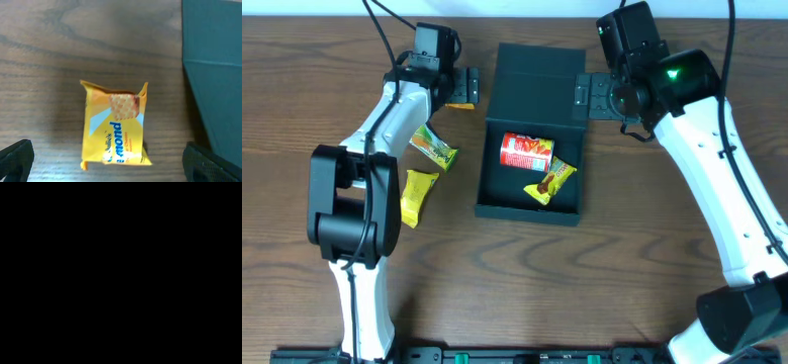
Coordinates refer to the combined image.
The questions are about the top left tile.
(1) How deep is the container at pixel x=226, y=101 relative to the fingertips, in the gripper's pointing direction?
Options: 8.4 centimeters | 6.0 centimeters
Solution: 6.0 centimeters
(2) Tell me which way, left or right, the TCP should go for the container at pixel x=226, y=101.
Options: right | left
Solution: right
